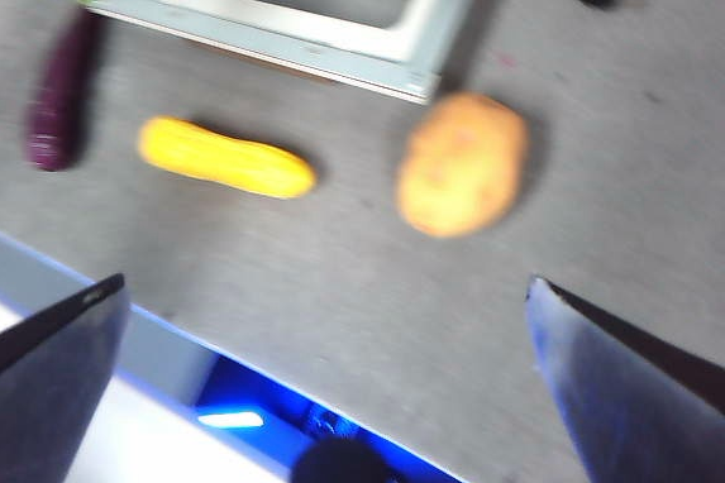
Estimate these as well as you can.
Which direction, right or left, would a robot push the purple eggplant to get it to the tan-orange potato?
Right
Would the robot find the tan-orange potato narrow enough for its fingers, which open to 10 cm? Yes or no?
Yes
